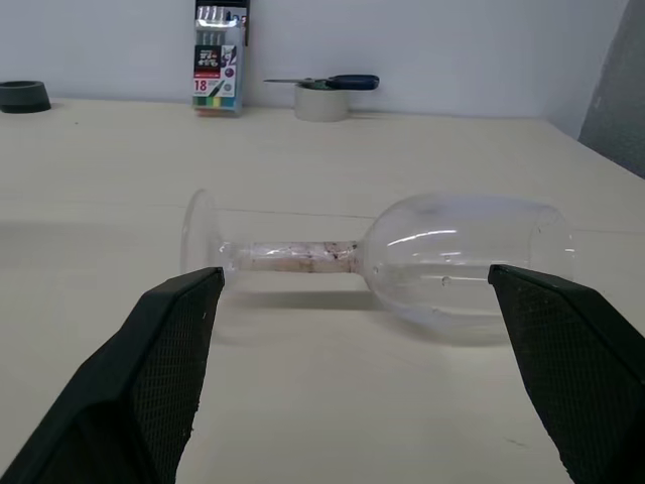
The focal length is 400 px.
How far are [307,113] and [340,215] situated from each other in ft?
1.061

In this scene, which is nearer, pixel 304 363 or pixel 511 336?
pixel 511 336

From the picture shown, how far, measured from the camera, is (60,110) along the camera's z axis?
60.4 centimetres

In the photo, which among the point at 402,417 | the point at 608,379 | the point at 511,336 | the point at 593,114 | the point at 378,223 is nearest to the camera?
the point at 608,379

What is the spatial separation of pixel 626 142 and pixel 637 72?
10.1 centimetres

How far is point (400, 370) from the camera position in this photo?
7.25 inches

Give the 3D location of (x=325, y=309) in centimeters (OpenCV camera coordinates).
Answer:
(0.5, 3.6, 22.1)

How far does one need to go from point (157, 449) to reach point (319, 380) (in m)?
0.121

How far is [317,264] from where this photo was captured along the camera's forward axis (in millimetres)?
195

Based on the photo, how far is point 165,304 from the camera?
2.88 inches

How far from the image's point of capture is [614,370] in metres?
0.062

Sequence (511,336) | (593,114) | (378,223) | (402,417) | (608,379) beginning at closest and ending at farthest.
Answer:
1. (608,379)
2. (511,336)
3. (402,417)
4. (378,223)
5. (593,114)

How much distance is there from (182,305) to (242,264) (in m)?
0.123

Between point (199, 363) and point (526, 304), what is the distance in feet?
0.235

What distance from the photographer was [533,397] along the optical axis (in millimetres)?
84

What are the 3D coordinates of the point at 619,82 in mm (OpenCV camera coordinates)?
(463, -247, 599)

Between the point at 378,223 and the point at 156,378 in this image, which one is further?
the point at 378,223

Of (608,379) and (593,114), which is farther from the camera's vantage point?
(593,114)

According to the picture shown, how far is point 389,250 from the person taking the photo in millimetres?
191

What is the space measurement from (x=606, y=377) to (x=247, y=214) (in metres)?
0.282

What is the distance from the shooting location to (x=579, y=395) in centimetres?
6.9

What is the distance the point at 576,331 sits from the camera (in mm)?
70

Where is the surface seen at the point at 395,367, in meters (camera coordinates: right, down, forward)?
(0.037, 0.058, 0.185)
